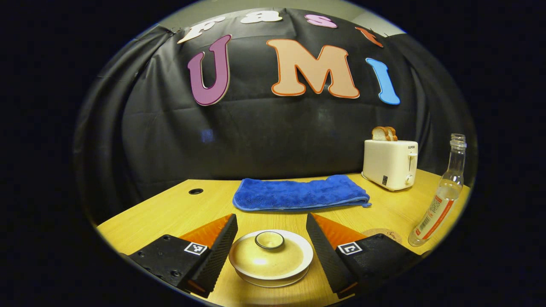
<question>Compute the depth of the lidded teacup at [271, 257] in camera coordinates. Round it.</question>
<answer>About 9cm.</answer>
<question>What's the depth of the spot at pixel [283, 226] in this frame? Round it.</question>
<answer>Around 23cm.</answer>
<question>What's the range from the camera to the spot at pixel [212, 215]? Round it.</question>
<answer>Roughly 27cm.</answer>
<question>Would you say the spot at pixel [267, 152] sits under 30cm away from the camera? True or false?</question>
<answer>false</answer>
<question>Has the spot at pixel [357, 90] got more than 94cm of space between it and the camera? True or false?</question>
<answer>false</answer>
